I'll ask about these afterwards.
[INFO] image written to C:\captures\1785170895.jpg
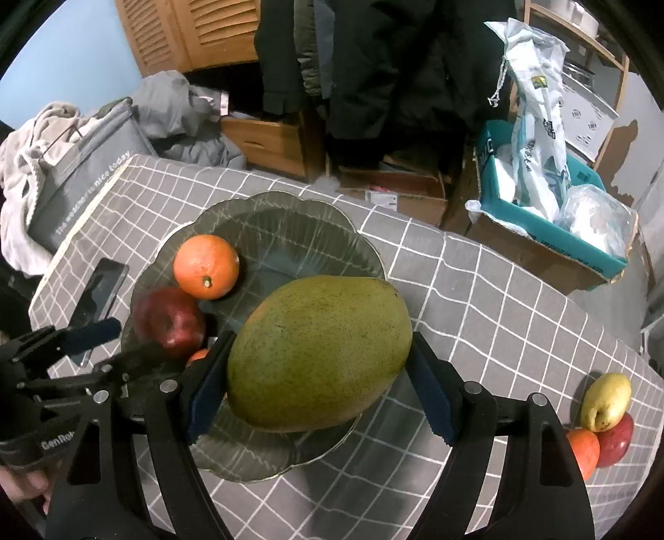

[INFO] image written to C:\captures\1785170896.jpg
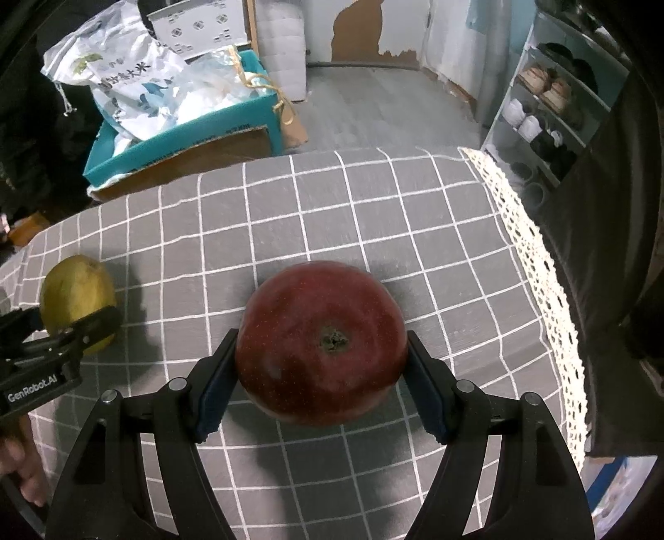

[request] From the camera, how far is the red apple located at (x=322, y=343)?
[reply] approximately 7.6 centimetres
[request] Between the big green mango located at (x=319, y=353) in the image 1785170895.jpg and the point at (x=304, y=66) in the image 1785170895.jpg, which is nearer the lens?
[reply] the big green mango located at (x=319, y=353) in the image 1785170895.jpg
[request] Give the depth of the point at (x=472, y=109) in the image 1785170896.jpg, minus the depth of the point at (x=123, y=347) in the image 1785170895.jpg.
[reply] 80.5 centimetres
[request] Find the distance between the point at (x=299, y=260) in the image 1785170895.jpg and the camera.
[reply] approximately 25.0 centimetres
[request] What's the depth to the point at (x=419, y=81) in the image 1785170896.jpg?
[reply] approximately 110.1 centimetres
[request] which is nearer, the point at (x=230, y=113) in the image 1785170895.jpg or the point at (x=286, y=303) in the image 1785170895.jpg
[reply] the point at (x=286, y=303) in the image 1785170895.jpg
